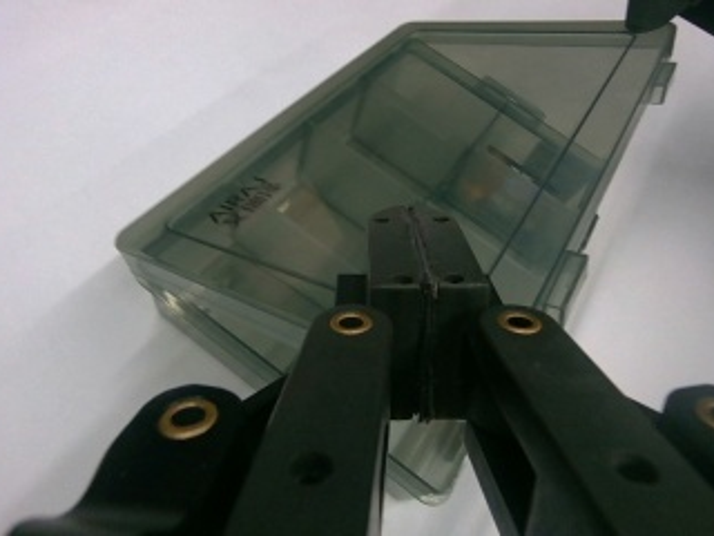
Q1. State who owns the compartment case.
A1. Can't tell from the photo.

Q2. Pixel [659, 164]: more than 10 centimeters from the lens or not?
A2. yes

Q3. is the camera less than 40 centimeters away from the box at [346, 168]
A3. yes

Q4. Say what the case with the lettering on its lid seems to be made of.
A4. It seems to be made of translucent plastic.

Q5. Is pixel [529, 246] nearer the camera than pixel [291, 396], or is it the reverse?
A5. pixel [291, 396]

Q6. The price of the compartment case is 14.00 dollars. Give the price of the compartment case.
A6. 14.00 dollars.

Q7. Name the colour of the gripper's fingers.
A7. Black.

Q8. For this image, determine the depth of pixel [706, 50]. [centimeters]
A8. approximately 45 centimeters

